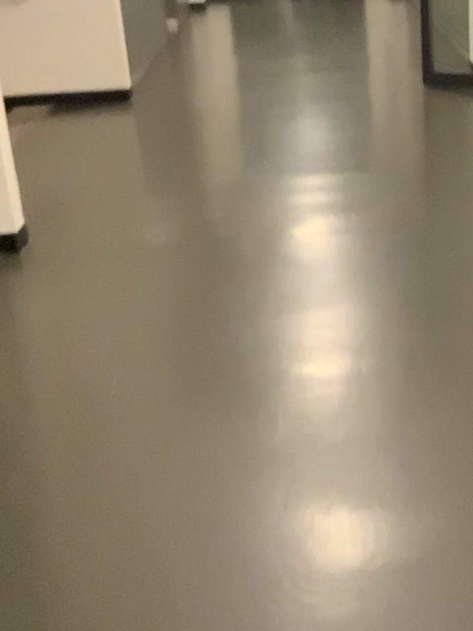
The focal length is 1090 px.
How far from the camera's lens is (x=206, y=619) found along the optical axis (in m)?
2.38

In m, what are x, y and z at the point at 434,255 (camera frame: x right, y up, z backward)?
(0.79, 0.24, -4.28)

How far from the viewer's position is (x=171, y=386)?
345 centimetres

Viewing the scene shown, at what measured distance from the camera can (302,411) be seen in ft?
10.5

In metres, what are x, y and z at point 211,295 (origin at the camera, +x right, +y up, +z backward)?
(-0.09, 0.08, -4.12)

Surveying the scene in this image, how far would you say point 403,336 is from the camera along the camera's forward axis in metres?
3.61

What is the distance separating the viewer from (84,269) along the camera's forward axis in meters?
4.51

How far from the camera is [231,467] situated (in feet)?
9.67

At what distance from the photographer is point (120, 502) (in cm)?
285

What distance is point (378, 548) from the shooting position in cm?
254

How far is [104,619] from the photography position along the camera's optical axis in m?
2.43
